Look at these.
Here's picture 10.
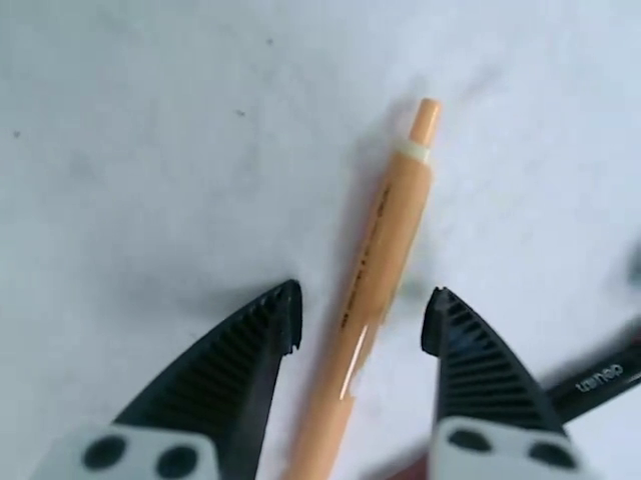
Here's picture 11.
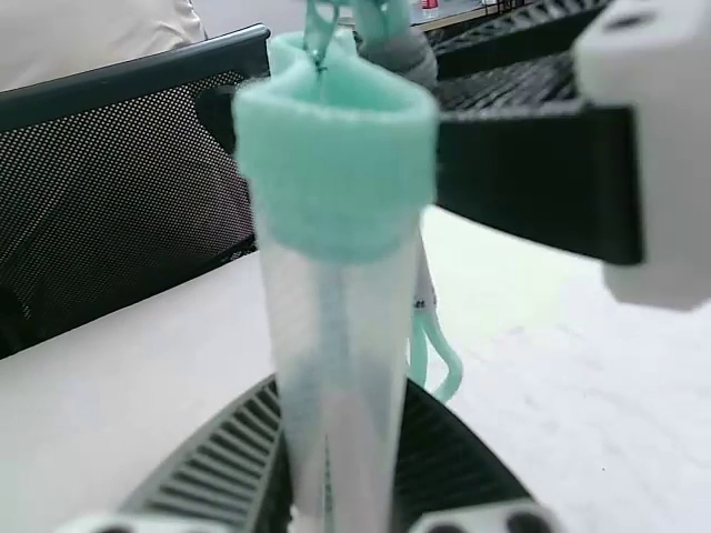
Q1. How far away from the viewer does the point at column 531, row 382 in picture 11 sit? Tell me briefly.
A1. The camera is 9.9 inches from the point at column 531, row 382 in picture 11.

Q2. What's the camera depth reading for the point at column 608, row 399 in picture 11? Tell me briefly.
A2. About 9.4 inches from the camera.

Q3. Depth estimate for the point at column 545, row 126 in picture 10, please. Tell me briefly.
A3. About 5.5 inches from the camera.

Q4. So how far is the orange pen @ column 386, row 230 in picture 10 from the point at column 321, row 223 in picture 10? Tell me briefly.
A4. 0.8 inches or so.

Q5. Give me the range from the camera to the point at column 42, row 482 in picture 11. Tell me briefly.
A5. I'd estimate 9.7 inches.

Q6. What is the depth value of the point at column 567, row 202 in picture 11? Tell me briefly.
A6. That's 2.8 inches.

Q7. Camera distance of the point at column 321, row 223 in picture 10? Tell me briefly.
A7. The camera is 5.8 inches from the point at column 321, row 223 in picture 10.

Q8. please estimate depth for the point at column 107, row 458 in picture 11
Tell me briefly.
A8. Close to 9.9 inches.

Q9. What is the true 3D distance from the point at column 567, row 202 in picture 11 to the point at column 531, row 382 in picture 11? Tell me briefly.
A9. Approximately 8.0 inches.

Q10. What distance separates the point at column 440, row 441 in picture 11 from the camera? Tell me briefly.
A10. The depth is 5.2 inches.

